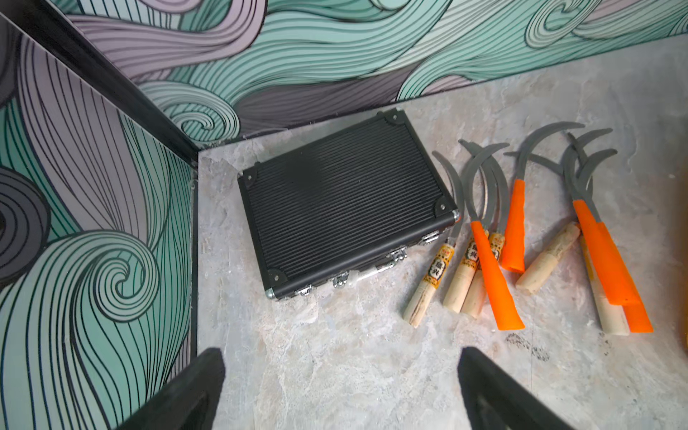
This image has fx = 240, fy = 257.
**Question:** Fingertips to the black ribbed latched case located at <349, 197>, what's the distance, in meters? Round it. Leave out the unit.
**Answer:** 0.28

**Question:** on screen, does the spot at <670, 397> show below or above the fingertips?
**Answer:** below

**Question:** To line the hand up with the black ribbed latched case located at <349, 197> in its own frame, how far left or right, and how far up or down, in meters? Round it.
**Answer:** right by 0.02, then down by 0.05

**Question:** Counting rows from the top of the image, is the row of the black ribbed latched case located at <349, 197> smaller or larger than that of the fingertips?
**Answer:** smaller

